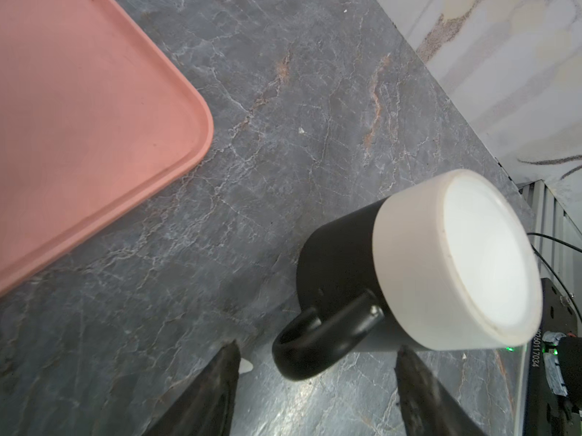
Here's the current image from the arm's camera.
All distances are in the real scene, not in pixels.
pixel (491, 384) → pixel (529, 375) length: 6.5 centimeters
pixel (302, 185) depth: 18.9 centimeters
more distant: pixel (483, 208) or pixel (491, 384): Pixel (491, 384)
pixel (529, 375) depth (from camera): 22.3 centimeters
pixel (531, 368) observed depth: 22.5 centimeters
